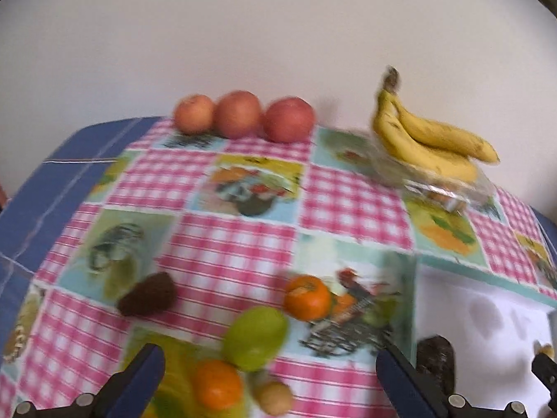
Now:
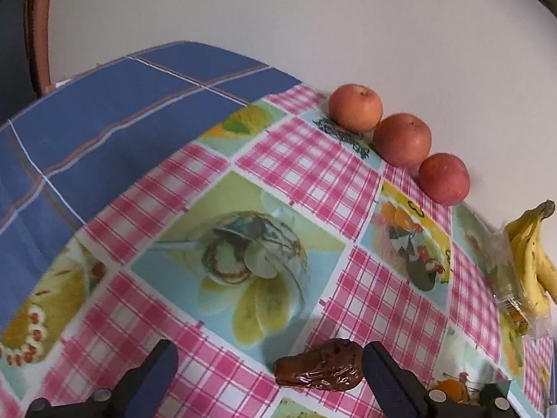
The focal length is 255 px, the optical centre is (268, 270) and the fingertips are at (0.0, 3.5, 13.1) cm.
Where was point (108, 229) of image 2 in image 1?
[45, 271]
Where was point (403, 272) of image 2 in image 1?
[233, 212]
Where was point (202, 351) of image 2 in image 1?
[90, 313]
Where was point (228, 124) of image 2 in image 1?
[102, 180]
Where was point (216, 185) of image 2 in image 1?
[95, 222]
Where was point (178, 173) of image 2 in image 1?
[76, 226]
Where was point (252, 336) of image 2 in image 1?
[115, 295]
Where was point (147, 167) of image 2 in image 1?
[61, 230]
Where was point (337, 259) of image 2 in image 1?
[168, 228]
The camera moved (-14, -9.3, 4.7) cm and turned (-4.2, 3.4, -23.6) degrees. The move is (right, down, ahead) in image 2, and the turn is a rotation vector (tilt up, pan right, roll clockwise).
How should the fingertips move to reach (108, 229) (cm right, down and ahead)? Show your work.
In image 1: (45, 271)
Lens distortion: too large to triangulate
Depth ≈ 14.9 cm
Right of the camera ≈ -11.0 cm
Down from the camera ≈ -2.8 cm
Offset = (right, down, depth) − fingertips = (-11.0, -2.8, 14.9) − (0.0, 3.5, 13.1) = (-11.0, -6.3, 1.8) cm
Would the fingertips close on that exact spot? no
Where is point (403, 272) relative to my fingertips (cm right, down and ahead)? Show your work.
In image 1: (233, 212)
Lens distortion: too large to triangulate
Depth ≈ 20.3 cm
Right of the camera ≈ 12.0 cm
Down from the camera ≈ 0.2 cm
Offset = (right, down, depth) − fingertips = (12.0, 0.2, 20.3) − (0.0, 3.5, 13.1) = (12.0, -3.3, 7.2) cm
Would the fingertips close on that exact spot? no
